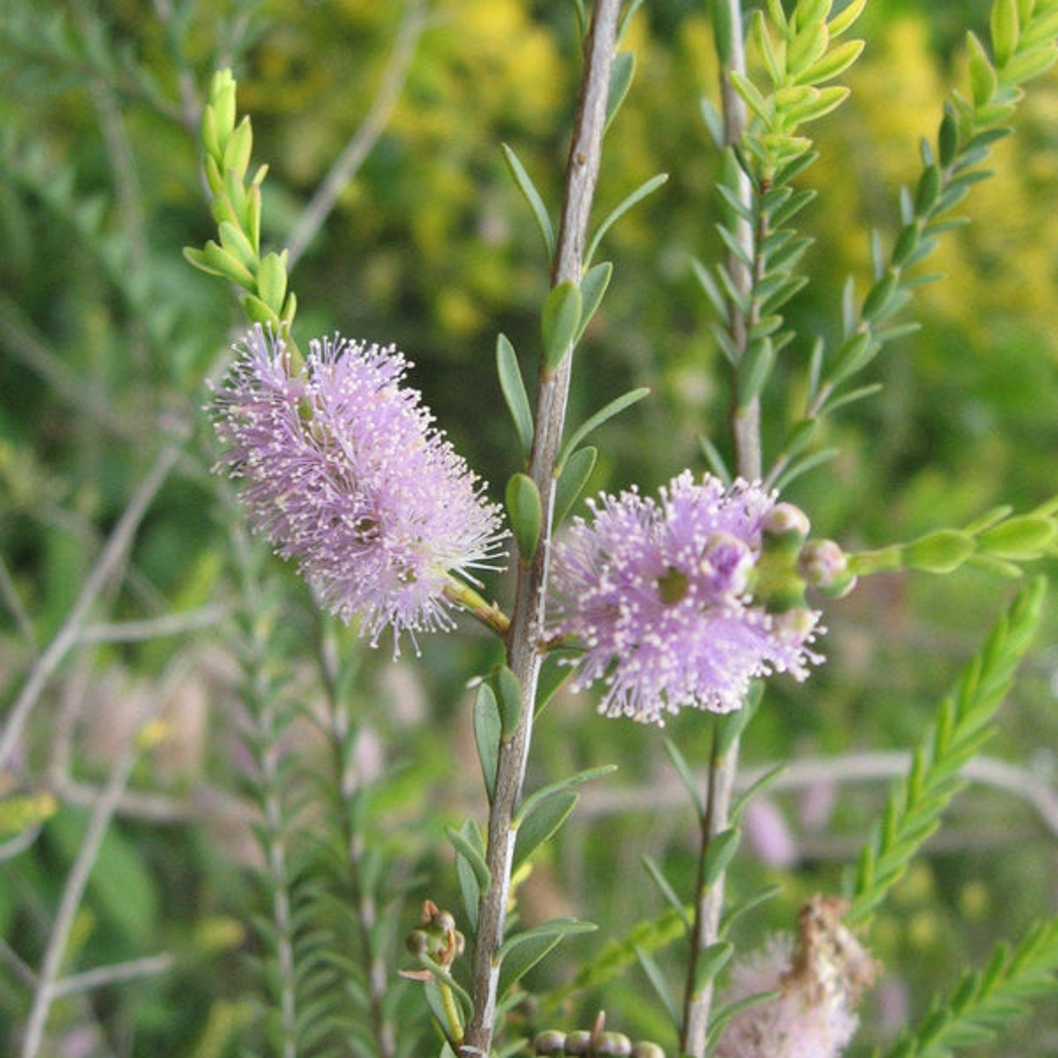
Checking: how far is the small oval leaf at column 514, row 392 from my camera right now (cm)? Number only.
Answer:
17.1
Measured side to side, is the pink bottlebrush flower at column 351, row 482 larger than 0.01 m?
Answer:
Yes.
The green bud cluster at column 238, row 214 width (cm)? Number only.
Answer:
0.8
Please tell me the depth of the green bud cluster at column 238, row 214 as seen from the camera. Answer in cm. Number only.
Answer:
17.2
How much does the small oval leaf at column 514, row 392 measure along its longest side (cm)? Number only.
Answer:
1.2
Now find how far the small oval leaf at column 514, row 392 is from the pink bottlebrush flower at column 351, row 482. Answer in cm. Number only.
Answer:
2.0
